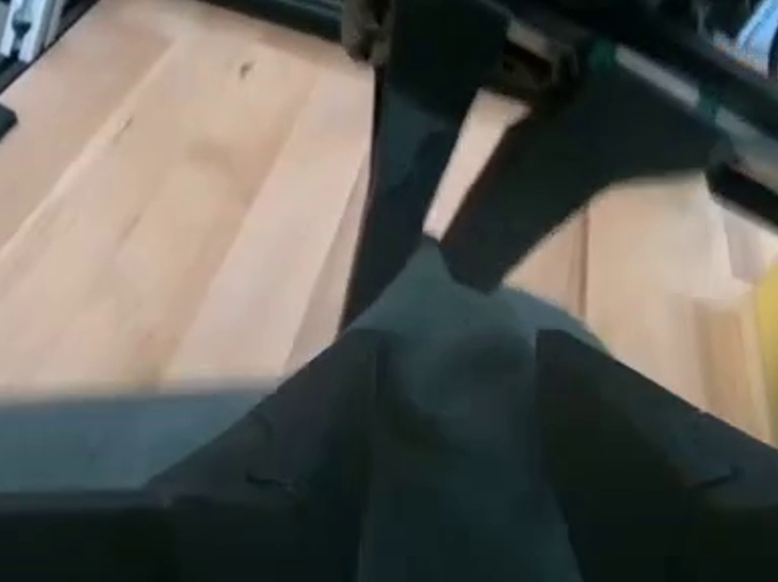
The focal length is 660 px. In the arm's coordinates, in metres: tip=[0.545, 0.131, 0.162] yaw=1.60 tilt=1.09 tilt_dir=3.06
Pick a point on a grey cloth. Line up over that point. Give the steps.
Grey cloth: at (447, 372)
Going straight down, the gripper lands at: (450, 383)
Offset right in the picture: about -0.001 m
Offset up in the picture: about 0.001 m
Picture right, in the arm's axes = (cos(yaw), sin(yaw)) = (cos(1.60), sin(1.60)) = (-0.029, 1.000)
Picture up, in the arm's axes = (-sin(yaw), cos(yaw)) = (-1.000, -0.029)
Move = offset right * picture right + offset up * picture up = -0.001 * (-0.029, 1.000) + 0.001 * (-1.000, -0.029) = (-0.001, -0.001) m
Goal = tip + move = (0.545, 0.131) + (-0.001, -0.001) = (0.544, 0.130) m
Distance to move = sqrt((-0.001)^2 + (-0.001)^2) = 0.001 m
Lined up already (within 0.02 m)? 0.001 < 0.02, so yes
